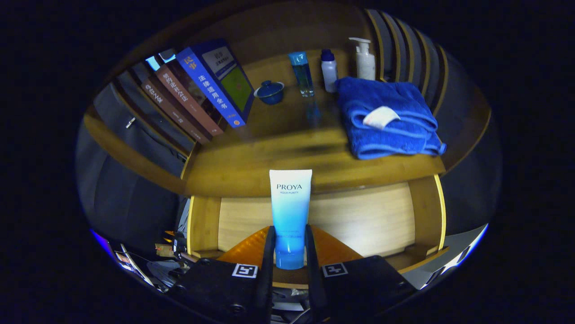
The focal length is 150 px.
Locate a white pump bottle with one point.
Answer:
[364,60]

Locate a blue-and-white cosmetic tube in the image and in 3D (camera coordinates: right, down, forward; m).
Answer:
(289, 212), at (-0.001, 0.051, 0.143)

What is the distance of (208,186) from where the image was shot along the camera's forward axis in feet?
0.850

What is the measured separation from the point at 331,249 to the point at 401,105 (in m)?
0.229

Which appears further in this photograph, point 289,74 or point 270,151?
point 289,74

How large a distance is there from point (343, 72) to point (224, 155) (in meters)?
0.401

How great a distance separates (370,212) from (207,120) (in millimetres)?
418

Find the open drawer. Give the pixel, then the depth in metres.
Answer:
[360, 215], 0.254 metres

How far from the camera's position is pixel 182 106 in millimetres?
224

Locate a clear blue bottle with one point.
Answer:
(302, 74)

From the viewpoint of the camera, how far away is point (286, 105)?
12.70 inches

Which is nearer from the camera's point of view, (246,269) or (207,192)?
(246,269)

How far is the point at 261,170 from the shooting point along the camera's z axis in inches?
9.73

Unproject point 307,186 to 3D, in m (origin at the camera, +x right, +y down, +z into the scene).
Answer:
(0.017, 0.022, 0.151)

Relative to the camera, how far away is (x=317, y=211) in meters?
0.280

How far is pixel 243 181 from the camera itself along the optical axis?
0.804 ft

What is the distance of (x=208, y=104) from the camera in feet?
0.873

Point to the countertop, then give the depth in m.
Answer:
(279, 157), 0.252 m

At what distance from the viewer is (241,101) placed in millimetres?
306

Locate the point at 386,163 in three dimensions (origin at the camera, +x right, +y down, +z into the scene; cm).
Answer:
(14.8, -0.9, 19.3)

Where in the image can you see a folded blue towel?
[386, 119]

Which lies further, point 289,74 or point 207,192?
point 289,74

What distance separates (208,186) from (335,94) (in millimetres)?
370
